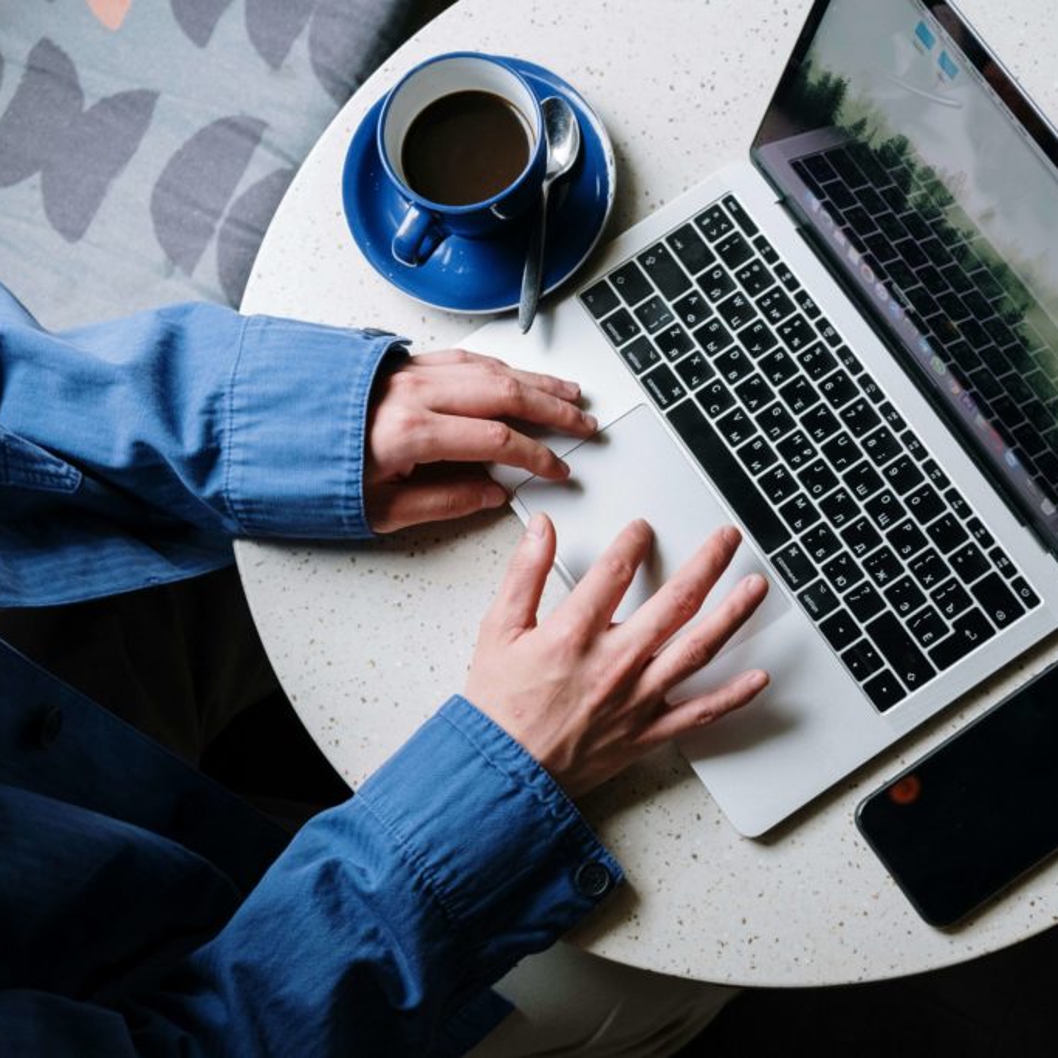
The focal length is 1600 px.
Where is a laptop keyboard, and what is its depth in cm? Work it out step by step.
Pixel: (807, 453)
Endpoints: (651, 248), (959, 657)
Span in the image = sqrt((959 - 651)^2 + (657 - 248)^2) = 512 px
Actual span ≈ 26.8 cm
Depth = focal length * actual span / span in the image = 1600 * 26.8 / 512 = 83.8 cm
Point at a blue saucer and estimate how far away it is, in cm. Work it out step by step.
Pixel: (493, 256)
Endpoints: (357, 243), (614, 192)
Span in the image = sqrt((614 - 357)^2 + (243 - 192)^2) = 262 px
Actual span ≈ 14.0 cm
Depth = focal length * actual span / span in the image = 1600 * 14.0 / 262 = 85.5 cm
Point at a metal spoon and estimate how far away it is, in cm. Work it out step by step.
Pixel: (555, 169)
Endpoints: (524, 330), (564, 103)
Span in the image = sqrt((564 - 524)^2 + (330 - 103)^2) = 230 px
Actual span ≈ 12.2 cm
Depth = focal length * actual span / span in the image = 1600 * 12.2 / 230 = 84.9 cm
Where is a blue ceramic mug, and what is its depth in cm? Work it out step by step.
Pixel: (442, 212)
Endpoints: (425, 261), (474, 53)
Span in the image = sqrt((474 - 425)^2 + (261 - 53)^2) = 214 px
Actual span ≈ 10.9 cm
Depth = focal length * actual span / span in the image = 1600 * 10.9 / 214 = 81.5 cm
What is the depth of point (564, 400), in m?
0.845
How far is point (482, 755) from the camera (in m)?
0.799
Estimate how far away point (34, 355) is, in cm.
85.2
